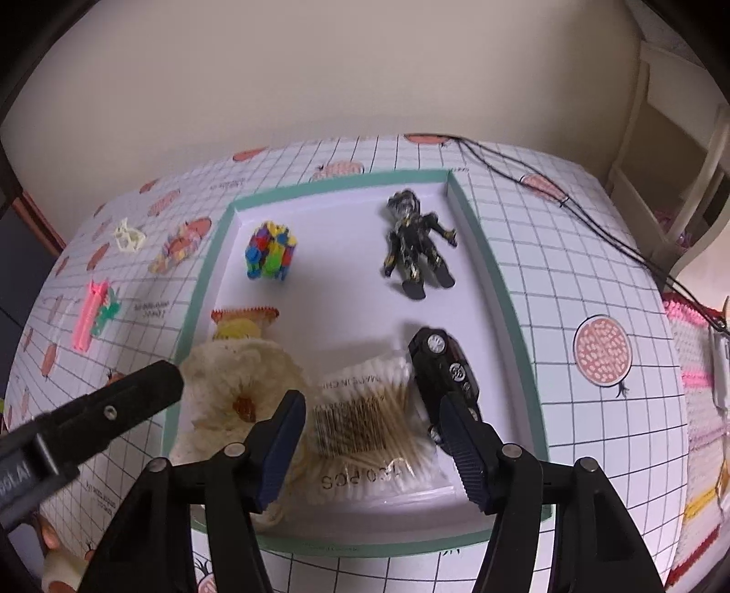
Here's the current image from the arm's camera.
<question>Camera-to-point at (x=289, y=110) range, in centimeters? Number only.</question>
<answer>35.8</answer>
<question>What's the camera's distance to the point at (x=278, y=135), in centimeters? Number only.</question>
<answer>39.4</answer>
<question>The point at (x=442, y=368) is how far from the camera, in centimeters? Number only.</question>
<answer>14.4</answer>
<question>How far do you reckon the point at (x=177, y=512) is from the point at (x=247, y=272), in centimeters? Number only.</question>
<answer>21.9</answer>
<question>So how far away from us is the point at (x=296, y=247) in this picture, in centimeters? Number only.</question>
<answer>24.3</answer>
